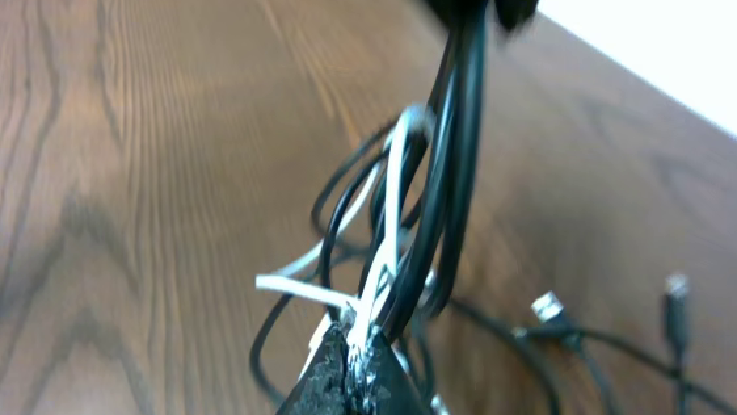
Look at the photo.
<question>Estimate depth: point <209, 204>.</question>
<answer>roughly 313 mm</answer>
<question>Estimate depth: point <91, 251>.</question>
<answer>roughly 278 mm</answer>
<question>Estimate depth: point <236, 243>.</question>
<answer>roughly 292 mm</answer>
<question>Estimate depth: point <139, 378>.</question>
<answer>roughly 226 mm</answer>
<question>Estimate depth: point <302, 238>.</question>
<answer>roughly 300 mm</answer>
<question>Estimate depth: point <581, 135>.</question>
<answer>roughly 403 mm</answer>
